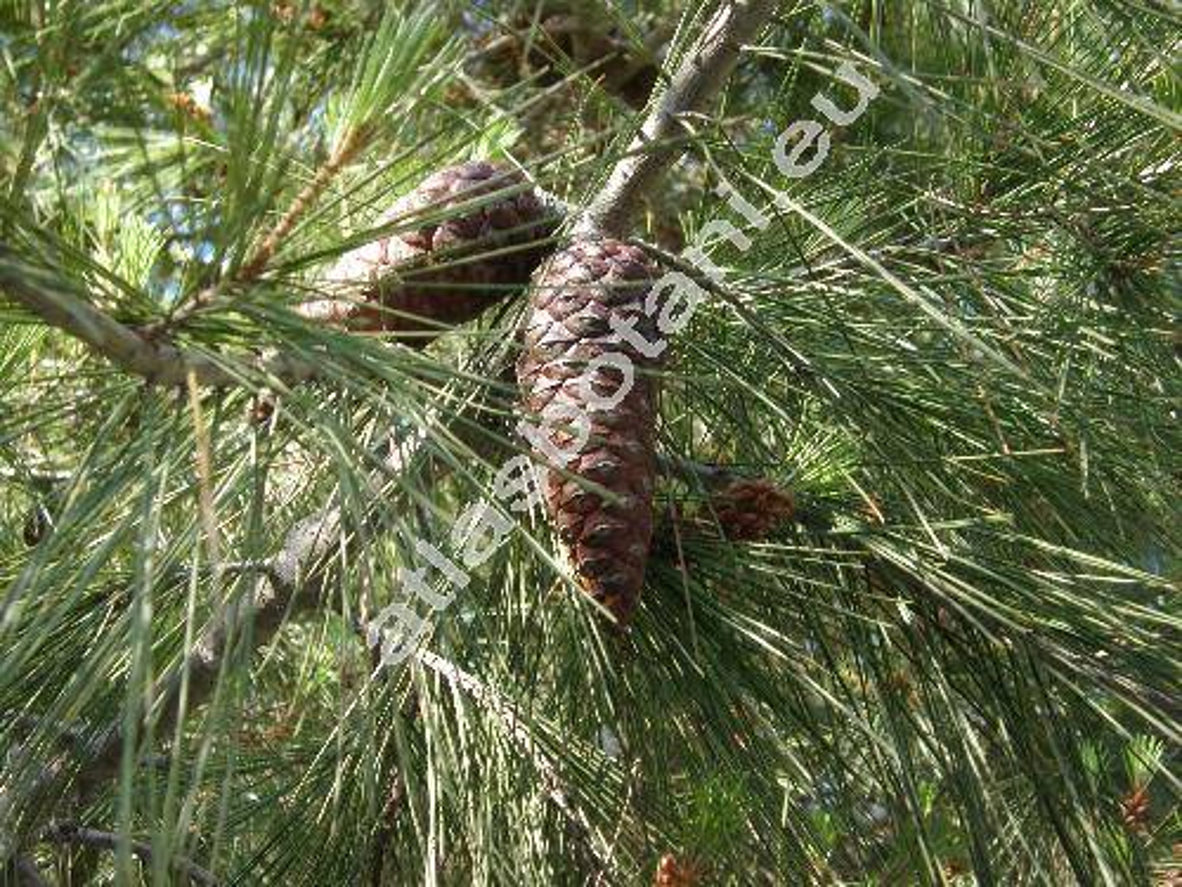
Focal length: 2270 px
**Distance of the spot at pixel [530, 758] from the lens, in centimetres? Digits only.**
78.5

**Which is farther from the spot the photo was taken from, the spot at pixel [414, 62] or the large pine cone at [613, 429]?**
large pine cone at [613, 429]

**The large pine cone at [613, 429] and the spot at pixel [979, 436]: distance, in centimetres? Digits only.**
19.0

**How far apart, point to point, are the spot at pixel [530, 758] and the spot at pixel [939, 680], in centimetres? Digits only.**
14.4

**distance from camera to the spot at pixel [939, 680], in centimetres? Digits only.**
78.4

**Please tell me the depth of the spot at pixel [979, 436] as seen from the camera. Use centimetres. Digits only.**
84.1

